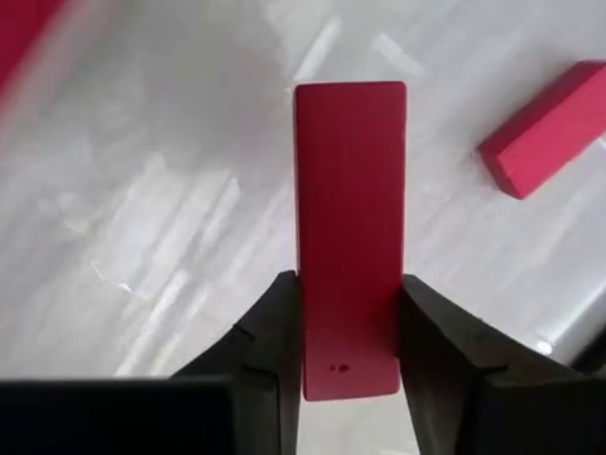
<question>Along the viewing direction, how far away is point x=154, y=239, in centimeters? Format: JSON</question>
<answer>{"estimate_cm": 17}</answer>
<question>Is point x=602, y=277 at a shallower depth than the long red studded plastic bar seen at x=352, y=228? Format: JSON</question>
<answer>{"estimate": false}</answer>
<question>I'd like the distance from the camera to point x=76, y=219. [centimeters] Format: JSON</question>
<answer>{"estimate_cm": 16}</answer>
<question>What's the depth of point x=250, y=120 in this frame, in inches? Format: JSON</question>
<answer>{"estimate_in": 6}</answer>
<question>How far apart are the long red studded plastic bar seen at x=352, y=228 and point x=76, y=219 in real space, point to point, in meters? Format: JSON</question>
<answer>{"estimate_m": 0.12}</answer>
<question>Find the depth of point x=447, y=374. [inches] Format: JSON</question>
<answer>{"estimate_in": 3}</answer>
